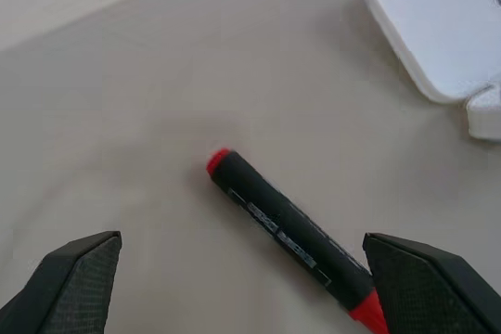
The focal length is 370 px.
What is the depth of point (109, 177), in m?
0.176
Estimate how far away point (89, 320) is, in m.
0.080
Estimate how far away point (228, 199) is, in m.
0.174
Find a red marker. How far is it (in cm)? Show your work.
Location: (333, 267)
Edges: (295, 258), (322, 231)
Size in pixels = sqrt((322 - 295)**2 + (258 - 231)**2) = 38 px
Actual size ~ 1.6 cm
Depth = focal length * actual size / size in pixels = 370 * 1.6 / 38 = 15.6 cm
